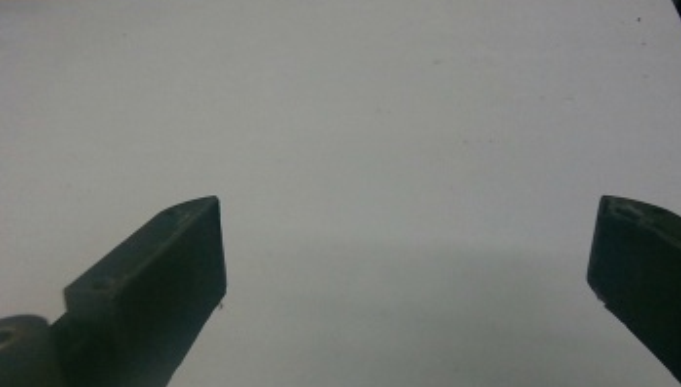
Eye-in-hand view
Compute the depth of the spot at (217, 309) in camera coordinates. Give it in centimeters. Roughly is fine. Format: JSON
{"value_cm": 18}

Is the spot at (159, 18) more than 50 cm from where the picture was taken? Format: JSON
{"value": false}

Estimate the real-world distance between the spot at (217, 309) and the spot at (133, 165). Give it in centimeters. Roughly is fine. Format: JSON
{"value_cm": 11}

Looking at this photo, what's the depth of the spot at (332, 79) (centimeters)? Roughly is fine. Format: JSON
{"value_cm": 26}

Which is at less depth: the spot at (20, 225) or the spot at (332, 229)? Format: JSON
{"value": "spot at (332, 229)"}

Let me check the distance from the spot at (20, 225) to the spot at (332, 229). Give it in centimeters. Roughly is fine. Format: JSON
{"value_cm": 17}

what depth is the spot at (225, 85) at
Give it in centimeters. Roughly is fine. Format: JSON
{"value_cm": 28}

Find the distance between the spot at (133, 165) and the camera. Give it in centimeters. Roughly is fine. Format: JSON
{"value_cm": 25}

